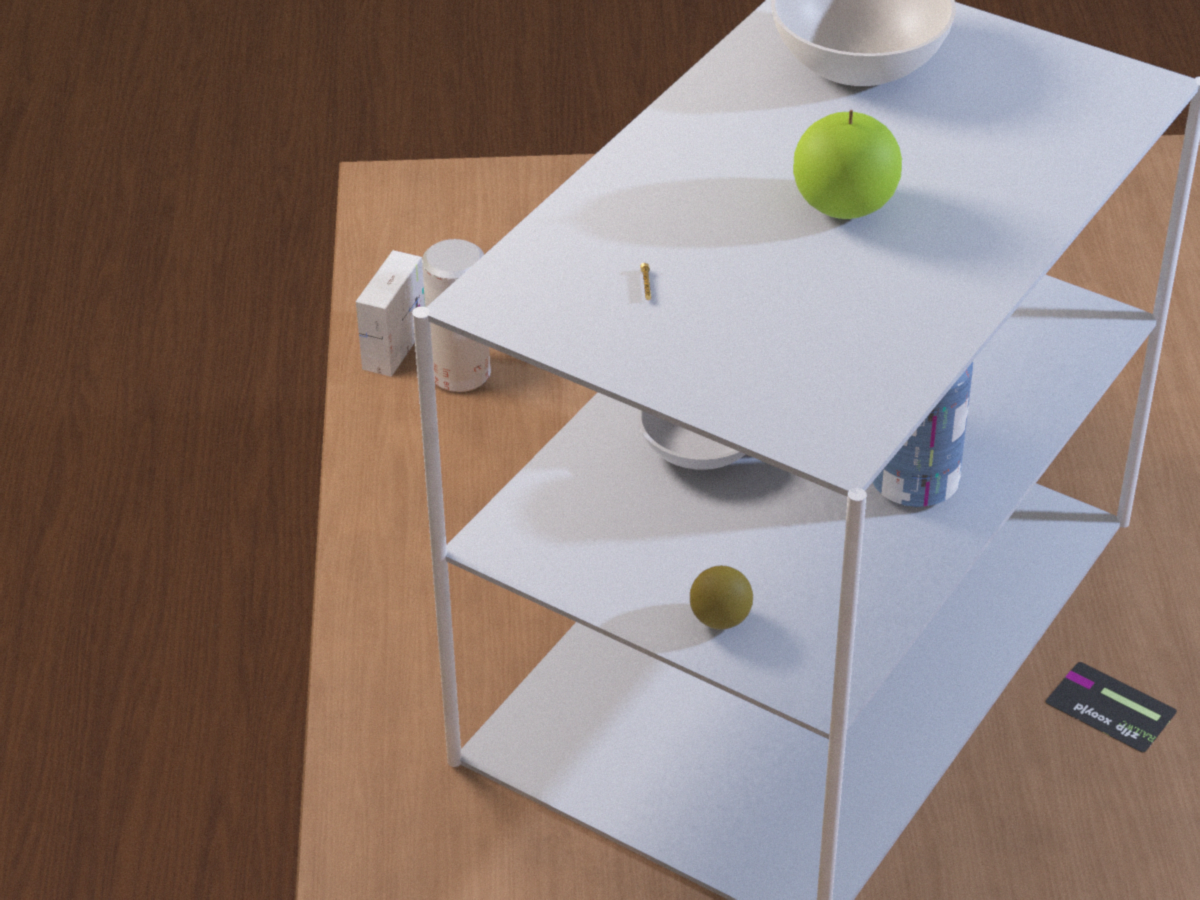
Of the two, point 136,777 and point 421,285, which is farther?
point 136,777

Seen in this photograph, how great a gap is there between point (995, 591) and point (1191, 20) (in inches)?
85.92

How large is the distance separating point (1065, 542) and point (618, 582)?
494 mm

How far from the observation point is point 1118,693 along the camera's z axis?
1.92 meters

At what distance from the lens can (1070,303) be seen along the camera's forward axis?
6.333ft

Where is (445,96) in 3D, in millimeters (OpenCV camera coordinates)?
(-235, -537, 3805)

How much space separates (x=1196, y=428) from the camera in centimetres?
215.1

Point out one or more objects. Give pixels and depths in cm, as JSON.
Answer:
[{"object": "box", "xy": [390, 312], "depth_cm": 217.3}, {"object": "card", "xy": [1111, 706], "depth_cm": 191.5}]

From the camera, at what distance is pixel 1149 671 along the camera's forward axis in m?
1.94

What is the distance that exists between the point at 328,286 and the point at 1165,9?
1.45 meters

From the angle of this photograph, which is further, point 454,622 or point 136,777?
point 136,777

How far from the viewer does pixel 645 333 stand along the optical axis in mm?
1572

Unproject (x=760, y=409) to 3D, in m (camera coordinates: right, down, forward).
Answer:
(0.097, -0.025, 1.518)

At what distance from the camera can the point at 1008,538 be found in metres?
2.05

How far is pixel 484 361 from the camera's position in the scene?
218.3cm

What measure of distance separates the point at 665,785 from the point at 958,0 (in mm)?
2401

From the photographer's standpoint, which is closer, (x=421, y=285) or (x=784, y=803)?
(x=784, y=803)

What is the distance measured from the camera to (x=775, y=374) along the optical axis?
154.2cm
